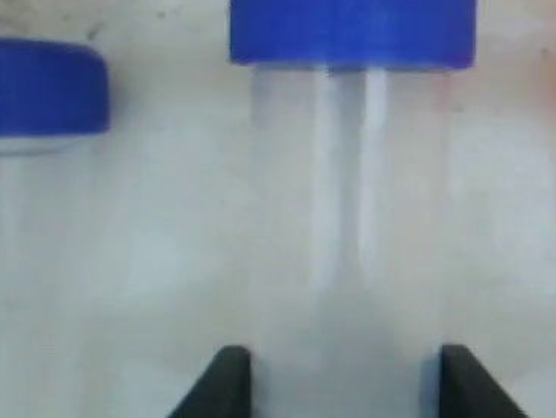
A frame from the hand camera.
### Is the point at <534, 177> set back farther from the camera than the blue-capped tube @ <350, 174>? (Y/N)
Y

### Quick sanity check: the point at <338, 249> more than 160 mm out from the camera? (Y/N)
N

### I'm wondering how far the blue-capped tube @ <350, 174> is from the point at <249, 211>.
I'd say 42 mm.

